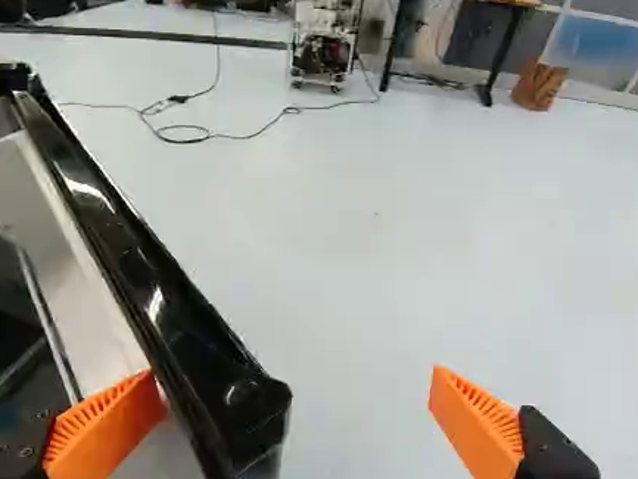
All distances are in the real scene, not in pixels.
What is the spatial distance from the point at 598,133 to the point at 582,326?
2352 mm

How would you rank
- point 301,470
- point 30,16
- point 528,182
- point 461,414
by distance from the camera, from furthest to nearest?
point 30,16
point 528,182
point 301,470
point 461,414

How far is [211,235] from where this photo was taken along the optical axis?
146.7cm

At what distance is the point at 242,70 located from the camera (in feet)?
10.931

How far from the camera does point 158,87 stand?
2.789m

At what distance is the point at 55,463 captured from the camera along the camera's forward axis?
0.096m

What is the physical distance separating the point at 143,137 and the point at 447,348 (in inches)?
78.82

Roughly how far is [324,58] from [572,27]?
210.9cm

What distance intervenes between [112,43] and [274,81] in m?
1.809

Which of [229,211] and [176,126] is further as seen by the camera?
[176,126]

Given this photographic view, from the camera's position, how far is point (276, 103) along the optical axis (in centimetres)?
276.2

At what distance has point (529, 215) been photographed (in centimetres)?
191.2

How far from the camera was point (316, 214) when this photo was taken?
169.8 cm

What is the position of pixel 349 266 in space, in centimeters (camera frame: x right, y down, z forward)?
(12.2, 11.2, 142.6)

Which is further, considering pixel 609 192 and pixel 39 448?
pixel 609 192

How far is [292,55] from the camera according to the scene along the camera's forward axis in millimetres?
3064

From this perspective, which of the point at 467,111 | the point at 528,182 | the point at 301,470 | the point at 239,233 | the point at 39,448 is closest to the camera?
the point at 39,448

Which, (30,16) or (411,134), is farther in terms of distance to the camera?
(30,16)

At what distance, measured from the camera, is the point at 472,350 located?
1173 mm

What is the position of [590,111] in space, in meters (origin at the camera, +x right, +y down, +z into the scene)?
(2.381, -1.104, 3.445)

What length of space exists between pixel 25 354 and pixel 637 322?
1950 millimetres

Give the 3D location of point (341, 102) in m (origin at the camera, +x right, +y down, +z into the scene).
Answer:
(0.160, -1.034, 2.927)

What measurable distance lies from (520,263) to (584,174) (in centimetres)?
120.8
